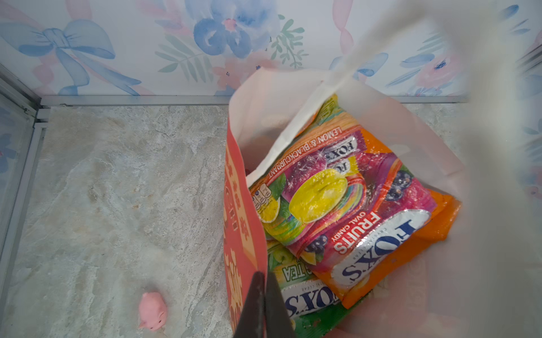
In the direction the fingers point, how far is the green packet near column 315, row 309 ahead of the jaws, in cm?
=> 4.0cm
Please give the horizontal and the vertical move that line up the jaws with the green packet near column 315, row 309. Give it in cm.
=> 4.5cm to the right and 9.2cm down
